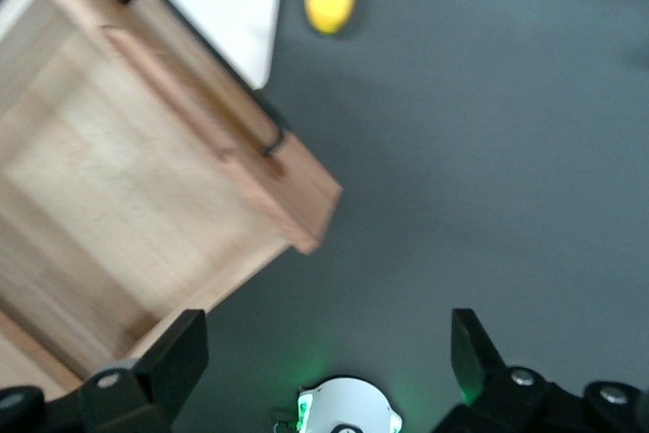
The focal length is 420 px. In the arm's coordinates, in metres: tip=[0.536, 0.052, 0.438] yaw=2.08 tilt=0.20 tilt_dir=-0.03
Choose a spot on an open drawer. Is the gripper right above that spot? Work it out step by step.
Open drawer: at (131, 185)
Going straight down, the gripper lands at: (378, 116)
Offset right in the image ≈ -0.226 m
Offset up in the image ≈ -0.027 m
Image right, in the arm's axes = (cos(yaw), sin(yaw)) = (cos(2.08), sin(2.08)) = (-0.487, 0.873)
Image up, in the arm's axes = (-sin(yaw), cos(yaw)) = (-0.873, -0.487)
Move = offset right · image right + offset up · image up = -0.226 · (-0.487, 0.873) + (-0.027) · (-0.873, -0.487) = (0.134, -0.184) m
New position = tip + move = (0.536, 0.052) + (0.134, -0.184) = (0.670, -0.132) m
Length of the move = √(0.134² + (-0.184)²) = 0.228 m
Lined up (within 0.02 m)? 0.228 ≥ 0.02, so no
